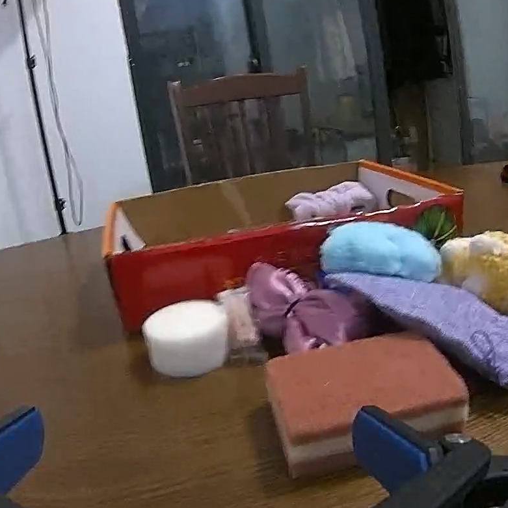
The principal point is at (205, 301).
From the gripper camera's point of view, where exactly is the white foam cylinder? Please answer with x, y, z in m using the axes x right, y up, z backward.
[-0.010, -0.029, -0.321]
